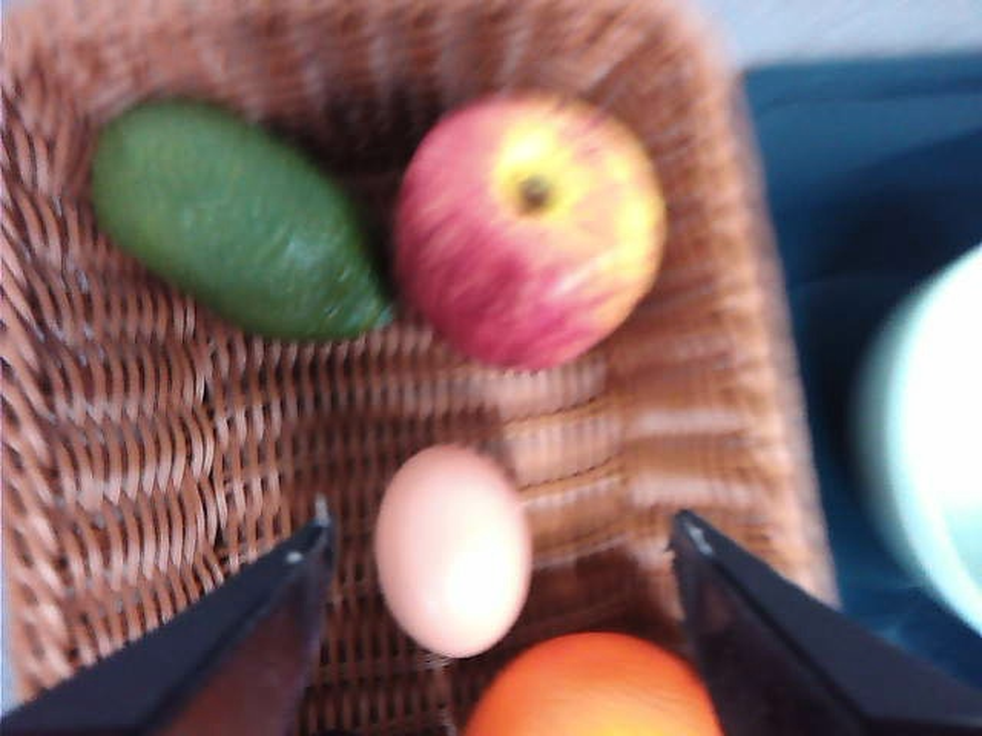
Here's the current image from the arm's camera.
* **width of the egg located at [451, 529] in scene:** 45 mm.
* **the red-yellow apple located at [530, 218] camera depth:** 167 mm.
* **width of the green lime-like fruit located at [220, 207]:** 46 mm.
